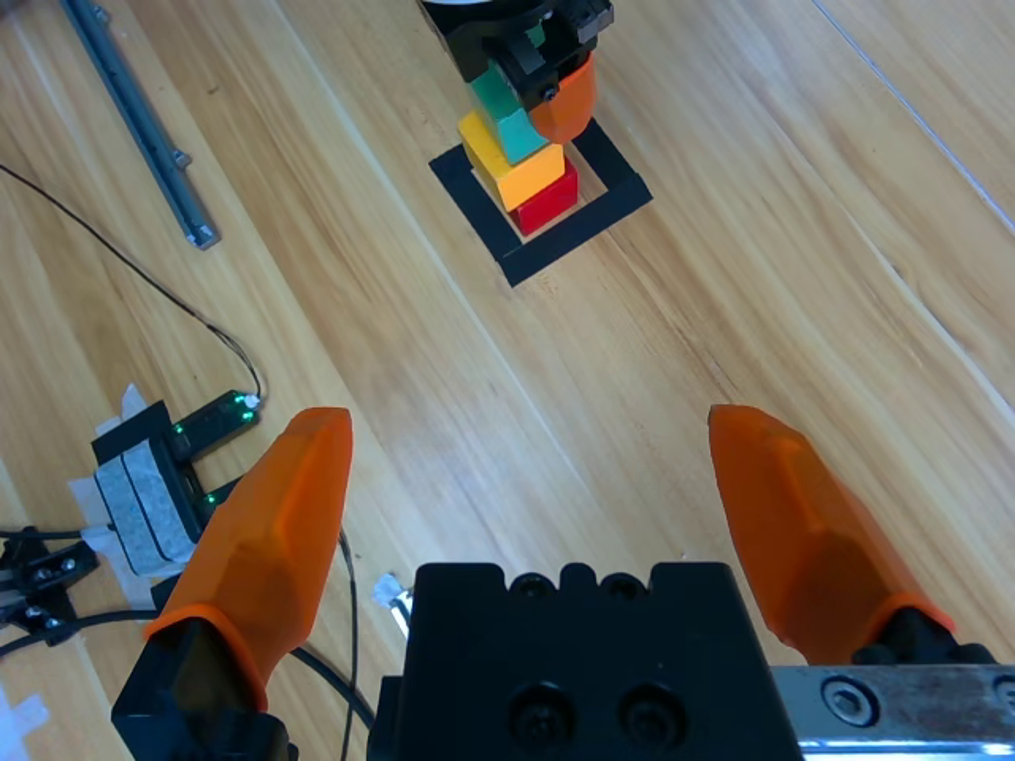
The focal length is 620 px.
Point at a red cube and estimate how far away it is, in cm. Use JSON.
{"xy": [551, 203], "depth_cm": 36.5}
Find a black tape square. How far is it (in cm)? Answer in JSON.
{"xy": [478, 219], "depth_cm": 39.0}
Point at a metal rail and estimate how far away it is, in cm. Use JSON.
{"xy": [143, 133], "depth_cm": 41.2}
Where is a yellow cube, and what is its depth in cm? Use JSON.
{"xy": [509, 172], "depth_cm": 31.5}
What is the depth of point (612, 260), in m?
0.376
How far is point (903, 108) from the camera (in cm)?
36.7
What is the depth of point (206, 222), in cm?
41.2
